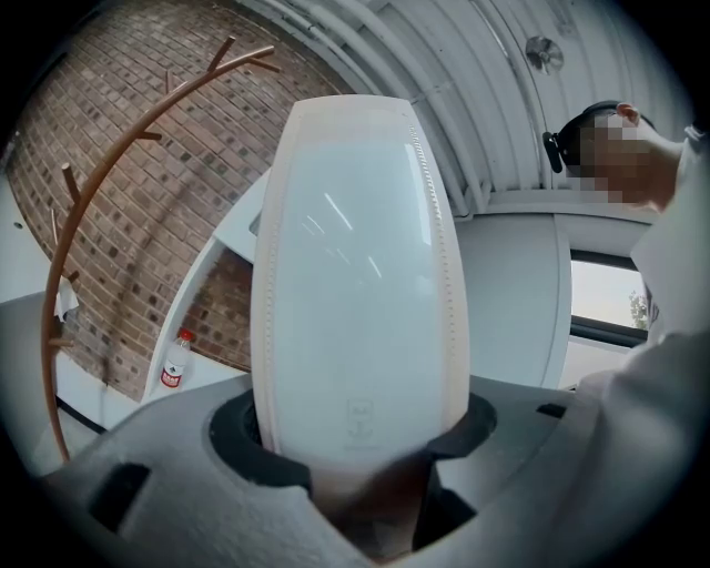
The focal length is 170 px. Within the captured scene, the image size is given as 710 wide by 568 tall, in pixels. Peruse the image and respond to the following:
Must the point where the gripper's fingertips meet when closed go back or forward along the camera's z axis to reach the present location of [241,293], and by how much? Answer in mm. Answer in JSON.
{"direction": "forward", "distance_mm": 524}

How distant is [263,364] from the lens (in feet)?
0.209

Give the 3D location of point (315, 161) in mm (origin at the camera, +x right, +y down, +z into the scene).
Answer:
(-22, -68, 80)

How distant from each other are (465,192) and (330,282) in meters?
1.883

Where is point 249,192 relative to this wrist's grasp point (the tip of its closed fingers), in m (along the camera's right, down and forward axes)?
(-0.270, -0.278, 0.233)

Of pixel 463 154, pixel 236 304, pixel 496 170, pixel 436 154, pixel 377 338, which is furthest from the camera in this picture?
pixel 496 170

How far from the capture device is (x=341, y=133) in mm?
85

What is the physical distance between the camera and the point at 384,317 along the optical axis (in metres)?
0.068

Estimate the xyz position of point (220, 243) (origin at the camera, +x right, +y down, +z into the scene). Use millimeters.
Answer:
(-337, -100, 347)

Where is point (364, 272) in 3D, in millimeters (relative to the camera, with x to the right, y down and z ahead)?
(4, -5, 71)

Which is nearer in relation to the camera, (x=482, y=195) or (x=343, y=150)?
(x=343, y=150)

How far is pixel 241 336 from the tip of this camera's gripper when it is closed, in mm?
773

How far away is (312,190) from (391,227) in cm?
4.4

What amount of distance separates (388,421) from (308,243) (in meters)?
0.086

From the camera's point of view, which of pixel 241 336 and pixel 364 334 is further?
pixel 241 336

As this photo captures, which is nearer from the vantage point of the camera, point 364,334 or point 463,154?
point 364,334

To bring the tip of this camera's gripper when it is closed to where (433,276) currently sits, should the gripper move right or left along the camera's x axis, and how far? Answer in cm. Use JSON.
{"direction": "right", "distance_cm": 2.7}

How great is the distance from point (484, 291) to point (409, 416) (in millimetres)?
1434

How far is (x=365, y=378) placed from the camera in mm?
63

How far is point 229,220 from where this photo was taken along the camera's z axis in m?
0.329

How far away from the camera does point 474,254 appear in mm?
1287

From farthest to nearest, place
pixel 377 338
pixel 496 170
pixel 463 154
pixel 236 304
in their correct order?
pixel 496 170, pixel 463 154, pixel 236 304, pixel 377 338

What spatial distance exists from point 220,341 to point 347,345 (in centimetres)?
82.2

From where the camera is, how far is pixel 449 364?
0.211 feet

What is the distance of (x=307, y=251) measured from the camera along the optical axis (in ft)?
0.236

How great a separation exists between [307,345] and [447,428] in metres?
0.077

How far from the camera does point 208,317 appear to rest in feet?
1.830
